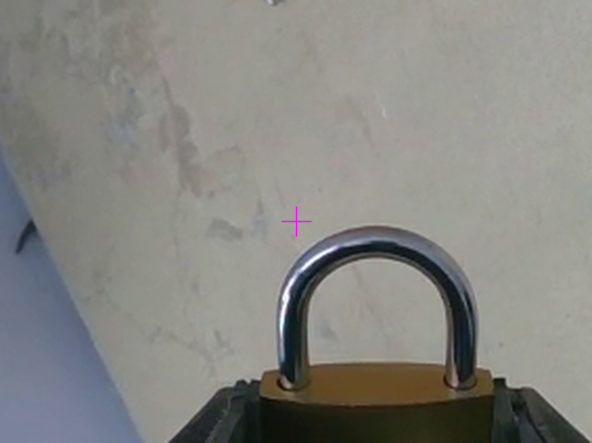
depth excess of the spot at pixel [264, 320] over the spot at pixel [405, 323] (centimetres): 11
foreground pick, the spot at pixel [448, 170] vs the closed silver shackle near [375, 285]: spot at pixel [448, 170]
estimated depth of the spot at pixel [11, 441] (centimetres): 77
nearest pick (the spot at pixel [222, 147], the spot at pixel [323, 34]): spot at pixel [323, 34]
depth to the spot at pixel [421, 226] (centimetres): 42
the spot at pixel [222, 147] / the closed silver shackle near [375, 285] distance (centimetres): 13
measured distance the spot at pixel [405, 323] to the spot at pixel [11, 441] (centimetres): 45
